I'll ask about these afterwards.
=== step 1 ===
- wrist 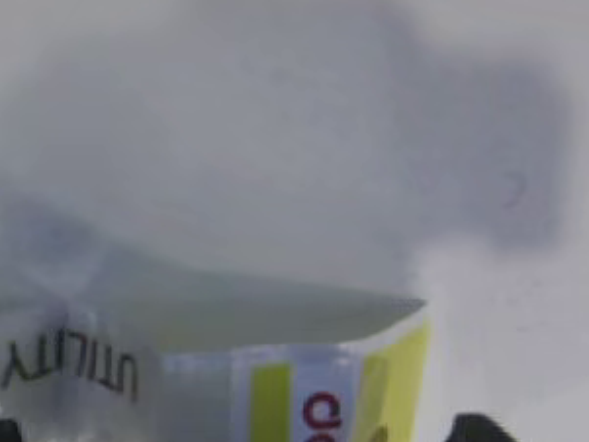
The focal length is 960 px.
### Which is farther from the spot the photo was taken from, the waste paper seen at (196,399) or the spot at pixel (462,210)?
the spot at pixel (462,210)

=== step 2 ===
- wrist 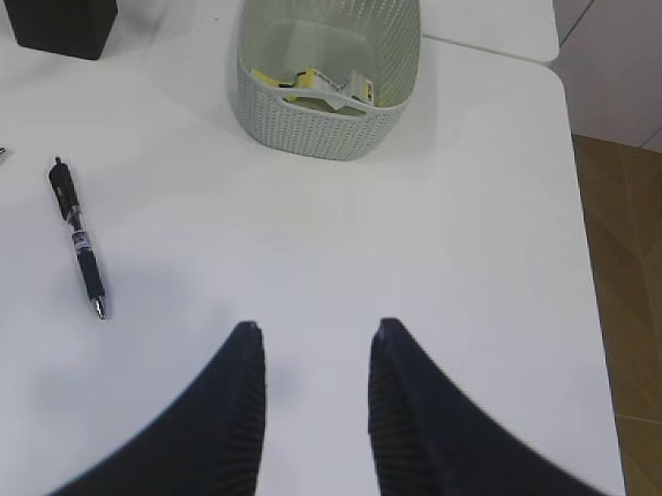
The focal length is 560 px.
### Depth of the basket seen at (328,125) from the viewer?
about 457 millimetres

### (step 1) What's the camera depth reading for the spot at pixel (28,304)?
about 122 millimetres

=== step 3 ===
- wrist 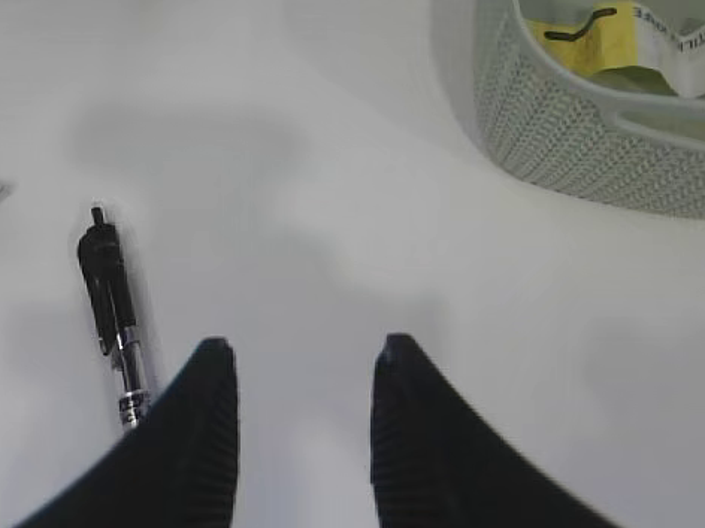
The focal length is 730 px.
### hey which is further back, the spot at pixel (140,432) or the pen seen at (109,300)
the pen seen at (109,300)

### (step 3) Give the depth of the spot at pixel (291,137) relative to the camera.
about 308 millimetres

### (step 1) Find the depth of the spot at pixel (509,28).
about 126 millimetres

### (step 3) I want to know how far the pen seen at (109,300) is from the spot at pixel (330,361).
about 85 millimetres

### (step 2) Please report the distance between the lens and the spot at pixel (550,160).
about 576 millimetres

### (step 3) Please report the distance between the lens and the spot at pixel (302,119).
about 312 millimetres

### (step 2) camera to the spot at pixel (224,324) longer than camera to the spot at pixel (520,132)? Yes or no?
no

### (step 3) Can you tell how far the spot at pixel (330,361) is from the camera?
about 279 millimetres

